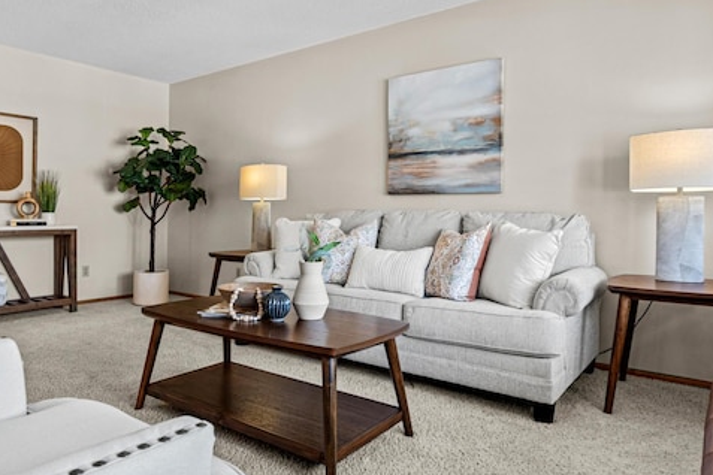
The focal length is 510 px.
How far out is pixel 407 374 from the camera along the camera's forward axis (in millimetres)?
2842

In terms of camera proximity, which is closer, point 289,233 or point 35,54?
point 289,233

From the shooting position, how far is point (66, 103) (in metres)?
4.84

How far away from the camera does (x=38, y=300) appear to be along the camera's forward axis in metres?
4.45

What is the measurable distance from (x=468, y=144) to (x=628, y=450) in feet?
6.99

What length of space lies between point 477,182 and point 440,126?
0.51 metres

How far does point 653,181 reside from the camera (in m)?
2.57

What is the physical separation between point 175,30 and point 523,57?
8.92 ft

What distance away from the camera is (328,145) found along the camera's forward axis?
14.5ft

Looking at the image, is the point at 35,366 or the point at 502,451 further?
the point at 35,366

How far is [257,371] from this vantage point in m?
2.63

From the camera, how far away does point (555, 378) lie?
2.36m

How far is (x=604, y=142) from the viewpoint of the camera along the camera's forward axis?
3.12 m

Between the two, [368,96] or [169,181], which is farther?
[169,181]

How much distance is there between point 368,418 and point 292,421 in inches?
12.0

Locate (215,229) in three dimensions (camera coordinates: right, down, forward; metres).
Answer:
(-1.47, -0.09, 5.32)

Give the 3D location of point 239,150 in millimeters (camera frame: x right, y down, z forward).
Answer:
(-1181, -889, 5110)

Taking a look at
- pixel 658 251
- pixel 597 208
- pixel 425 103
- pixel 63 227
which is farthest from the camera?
pixel 63 227

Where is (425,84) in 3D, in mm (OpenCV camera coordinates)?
(506, -1138, 3760)

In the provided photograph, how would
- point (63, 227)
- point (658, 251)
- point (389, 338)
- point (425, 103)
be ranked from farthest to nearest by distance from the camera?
point (63, 227)
point (425, 103)
point (658, 251)
point (389, 338)

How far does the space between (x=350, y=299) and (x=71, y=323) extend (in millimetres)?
2633

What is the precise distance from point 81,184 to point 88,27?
1.67 m

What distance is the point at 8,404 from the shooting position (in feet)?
4.19
